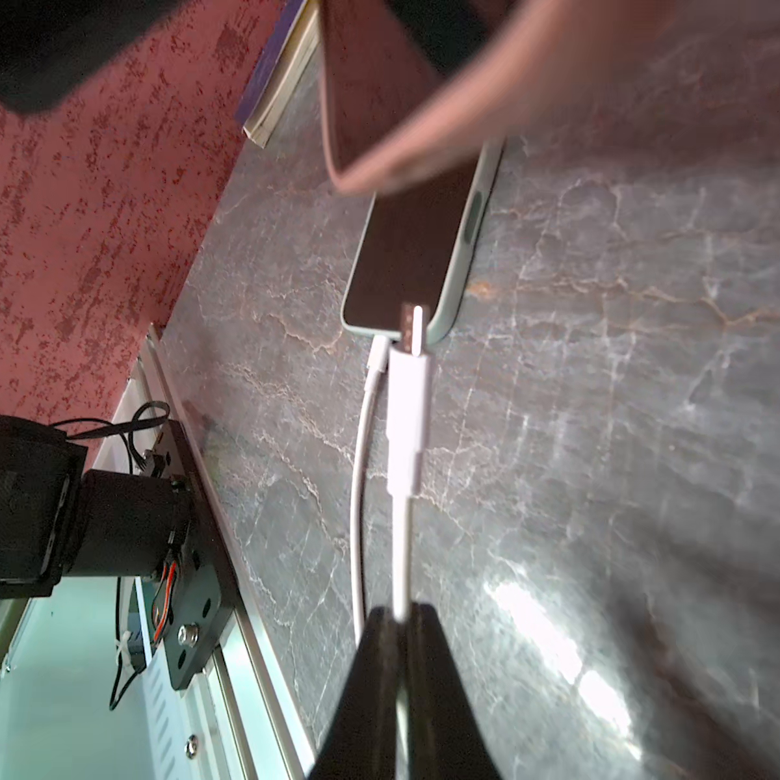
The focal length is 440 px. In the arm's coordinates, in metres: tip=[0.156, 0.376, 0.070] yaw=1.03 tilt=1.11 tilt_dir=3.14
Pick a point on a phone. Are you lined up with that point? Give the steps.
Phone: pixel (411, 266)
Where the gripper would land if lowered vertically: (535, 622)
Offset right in the image ≈ -0.036 m
Offset up in the image ≈ 0.134 m
Image right, in the arm's axes = (cos(yaw), sin(yaw)) = (cos(1.03), sin(1.03)) = (0.515, 0.857)
Image up, in the arm's axes = (-sin(yaw), cos(yaw)) = (-0.857, 0.515)
Move = offset right * image right + offset up * image up = -0.036 * (0.515, 0.857) + 0.134 * (-0.857, 0.515) = (-0.133, 0.038) m
New position = tip + move = (0.156, 0.376) + (-0.133, 0.038) = (0.023, 0.414) m
Distance to move = sqrt((-0.133)^2 + 0.038^2) = 0.138 m
Lined up (within 0.02 m)? 0.138 >= 0.02, so no
